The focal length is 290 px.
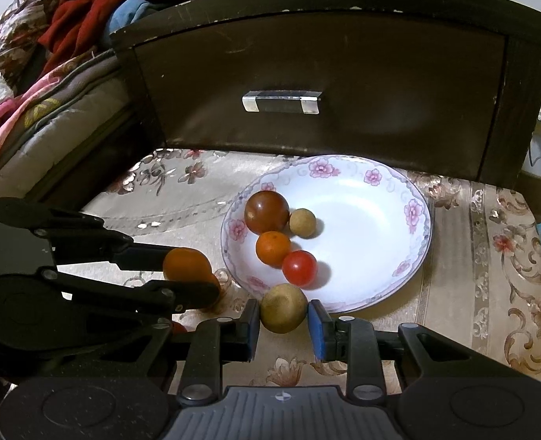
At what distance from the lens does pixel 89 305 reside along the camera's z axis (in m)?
0.106

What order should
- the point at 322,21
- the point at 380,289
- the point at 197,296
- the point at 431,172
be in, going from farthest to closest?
the point at 431,172, the point at 322,21, the point at 380,289, the point at 197,296

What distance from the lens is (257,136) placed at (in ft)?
1.202

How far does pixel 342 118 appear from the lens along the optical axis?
11.70 inches

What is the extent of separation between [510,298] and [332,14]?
11.76 inches

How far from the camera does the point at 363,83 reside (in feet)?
0.849

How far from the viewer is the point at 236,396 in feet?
0.175

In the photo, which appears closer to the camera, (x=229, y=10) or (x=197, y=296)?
(x=197, y=296)

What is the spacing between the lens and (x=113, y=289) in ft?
0.378

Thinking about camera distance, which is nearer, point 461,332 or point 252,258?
point 461,332

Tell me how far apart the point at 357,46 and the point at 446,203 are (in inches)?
7.15

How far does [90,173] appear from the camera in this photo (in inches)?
15.71

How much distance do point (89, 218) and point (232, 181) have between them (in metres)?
0.213

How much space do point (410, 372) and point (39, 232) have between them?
0.178 metres

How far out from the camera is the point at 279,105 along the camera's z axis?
0.300 meters

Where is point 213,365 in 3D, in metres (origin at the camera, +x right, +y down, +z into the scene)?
(-0.015, 0.036, 0.066)

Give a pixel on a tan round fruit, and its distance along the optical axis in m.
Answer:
[283, 307], 0.131 m

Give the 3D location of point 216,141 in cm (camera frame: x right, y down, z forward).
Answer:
(-7.9, -11.3, 40.5)
